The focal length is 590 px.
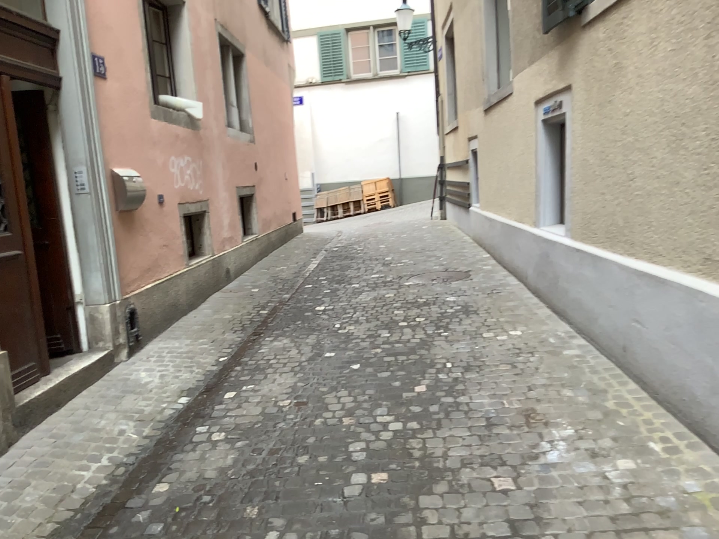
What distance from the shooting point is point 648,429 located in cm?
301

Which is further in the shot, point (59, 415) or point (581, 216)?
point (581, 216)

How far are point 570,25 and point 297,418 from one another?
3349 millimetres

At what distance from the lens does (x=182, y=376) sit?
4391mm

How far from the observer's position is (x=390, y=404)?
3576mm

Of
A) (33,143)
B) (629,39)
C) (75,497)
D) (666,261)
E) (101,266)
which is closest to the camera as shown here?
(75,497)

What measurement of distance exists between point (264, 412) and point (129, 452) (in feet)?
2.60

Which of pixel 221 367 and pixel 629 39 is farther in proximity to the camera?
pixel 221 367

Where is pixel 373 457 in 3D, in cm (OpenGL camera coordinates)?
(10, -94, -297)

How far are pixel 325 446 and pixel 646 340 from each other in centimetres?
186

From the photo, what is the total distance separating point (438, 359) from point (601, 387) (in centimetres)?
114

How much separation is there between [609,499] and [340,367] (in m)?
2.20

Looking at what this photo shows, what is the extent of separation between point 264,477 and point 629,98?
2.91 meters

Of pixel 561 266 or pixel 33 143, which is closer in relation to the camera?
pixel 33 143

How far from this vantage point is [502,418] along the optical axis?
10.7 feet

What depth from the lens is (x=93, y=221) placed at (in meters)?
4.42

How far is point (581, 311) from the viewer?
4.37m

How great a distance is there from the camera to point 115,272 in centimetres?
452

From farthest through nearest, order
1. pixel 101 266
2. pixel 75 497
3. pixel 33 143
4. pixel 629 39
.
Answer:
pixel 101 266, pixel 33 143, pixel 629 39, pixel 75 497

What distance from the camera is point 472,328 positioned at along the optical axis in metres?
4.93

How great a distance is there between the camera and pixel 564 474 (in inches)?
105

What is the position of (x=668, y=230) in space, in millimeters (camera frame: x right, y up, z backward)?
(1593, 200, -3008)

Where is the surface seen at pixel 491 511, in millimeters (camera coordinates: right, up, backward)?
(567, -990, -2441)
